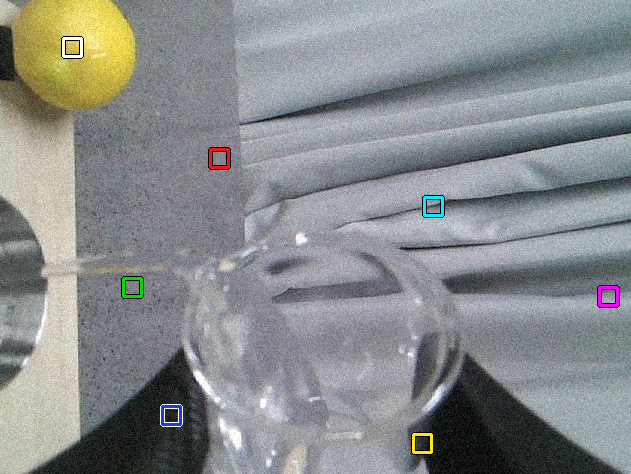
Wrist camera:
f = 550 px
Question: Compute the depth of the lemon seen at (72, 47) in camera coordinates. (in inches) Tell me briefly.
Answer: It's roughly 11.5 in from the lens.

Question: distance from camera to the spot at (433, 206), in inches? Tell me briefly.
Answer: Estimated at 24.5 in.

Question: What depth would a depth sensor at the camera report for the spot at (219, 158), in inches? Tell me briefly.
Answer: 25.2 in from the camera.

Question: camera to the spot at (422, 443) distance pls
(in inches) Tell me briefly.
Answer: That's 4.1 in.

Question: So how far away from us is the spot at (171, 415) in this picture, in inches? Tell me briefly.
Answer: About 3.3 in.

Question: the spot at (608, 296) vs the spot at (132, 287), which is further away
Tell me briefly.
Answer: the spot at (608, 296)

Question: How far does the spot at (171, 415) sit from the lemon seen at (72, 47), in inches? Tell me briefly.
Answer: Roughly 10.5 in.

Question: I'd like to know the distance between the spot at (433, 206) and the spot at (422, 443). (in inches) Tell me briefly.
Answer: About 21.1 in.

